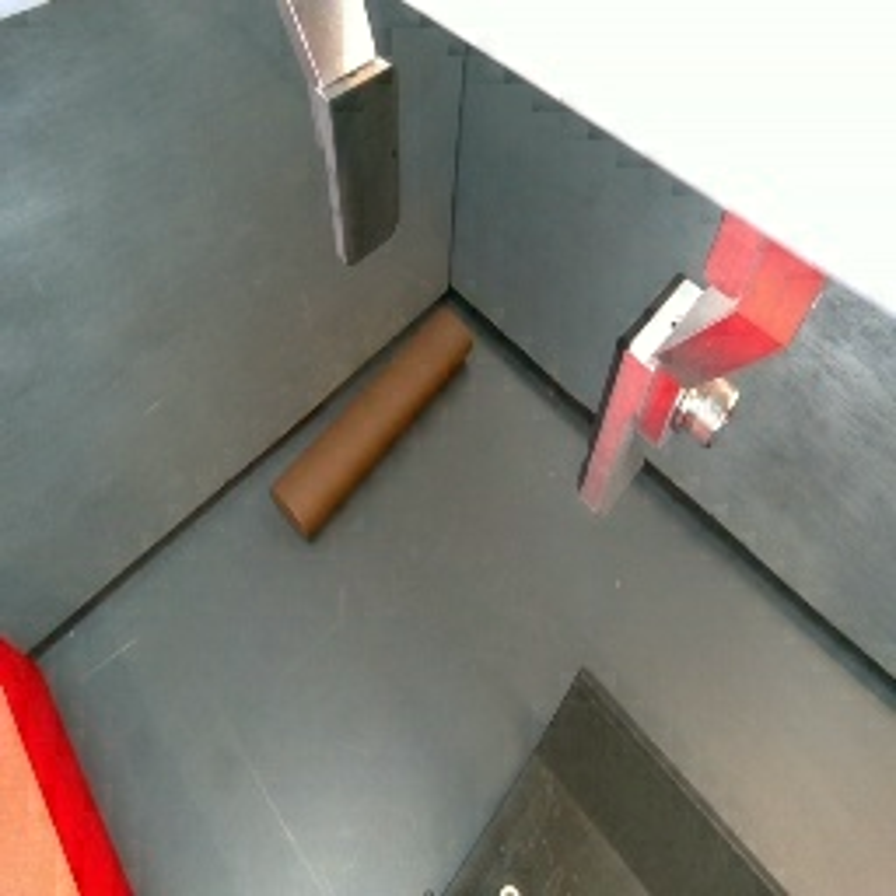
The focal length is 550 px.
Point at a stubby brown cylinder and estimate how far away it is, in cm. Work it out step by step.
Pixel: (330, 467)
Edge pixels: (288, 516), (461, 323)
Apparent size = √((461 - 288)² + (516 - 323)²) = 259 px
Real size ≈ 15.1 cm
Distance = focal length · real size / apparent size = 550 · 15.1 / 259 = 32.1 cm
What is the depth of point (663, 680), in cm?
28.4
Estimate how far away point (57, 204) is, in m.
0.283
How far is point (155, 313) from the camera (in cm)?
30.8
